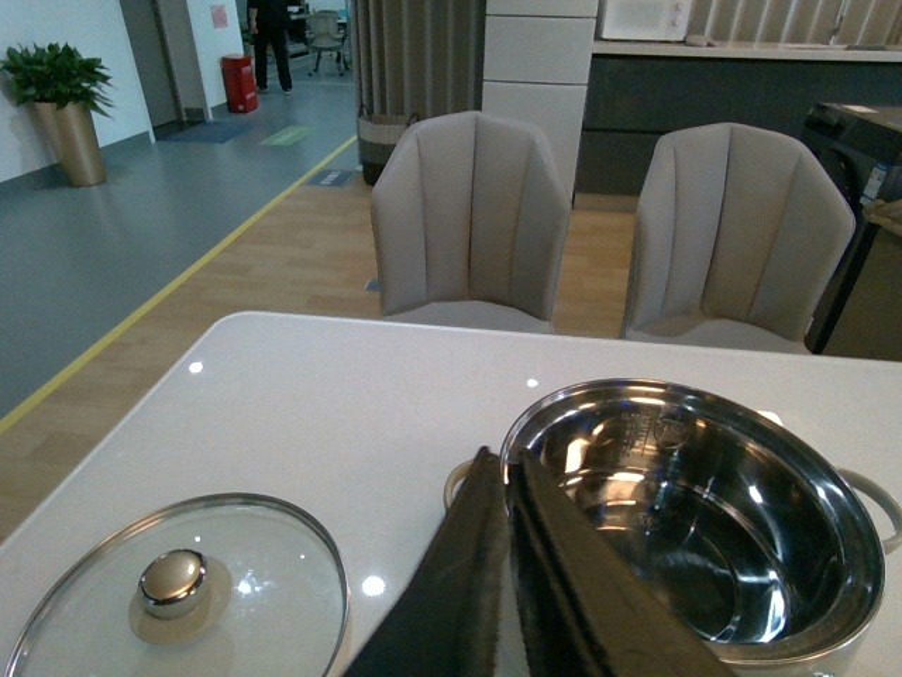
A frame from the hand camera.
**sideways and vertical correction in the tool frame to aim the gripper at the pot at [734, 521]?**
right: 216 millimetres / down: 269 millimetres

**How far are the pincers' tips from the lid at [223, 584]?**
405 millimetres

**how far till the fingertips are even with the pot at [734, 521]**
234 millimetres

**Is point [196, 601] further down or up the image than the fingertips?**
down

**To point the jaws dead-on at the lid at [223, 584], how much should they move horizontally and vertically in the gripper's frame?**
left: 181 millimetres / down: 301 millimetres

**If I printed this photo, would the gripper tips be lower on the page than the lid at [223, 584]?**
no

